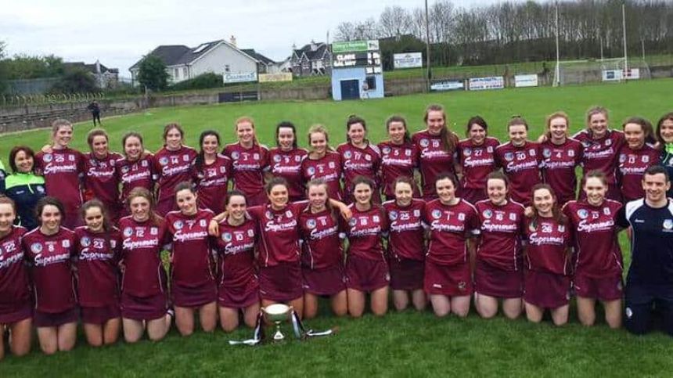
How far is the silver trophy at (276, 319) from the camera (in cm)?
540.2
